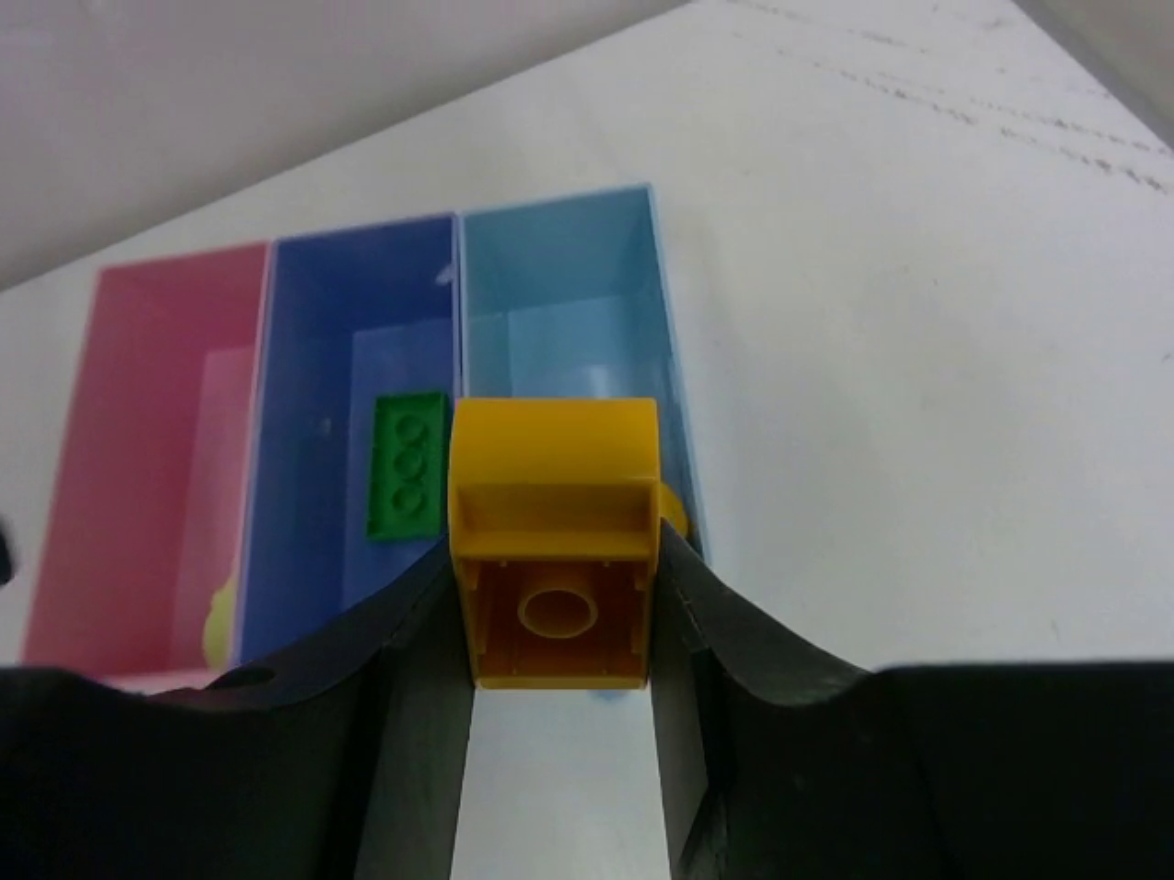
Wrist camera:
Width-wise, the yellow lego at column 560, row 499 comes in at 32 mm.
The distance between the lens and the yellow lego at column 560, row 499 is 110 mm.
